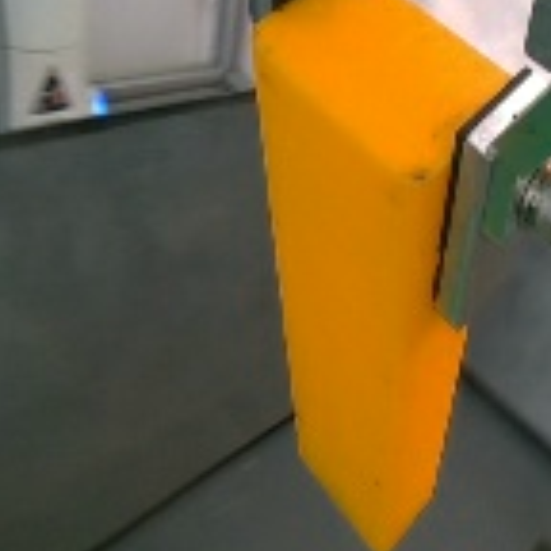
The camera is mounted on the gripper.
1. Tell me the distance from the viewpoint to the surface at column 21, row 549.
38.3 cm
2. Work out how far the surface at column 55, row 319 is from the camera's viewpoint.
41.4 cm
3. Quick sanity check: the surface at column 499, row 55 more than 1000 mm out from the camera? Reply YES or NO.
NO
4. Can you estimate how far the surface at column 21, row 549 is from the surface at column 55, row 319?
11.1 cm
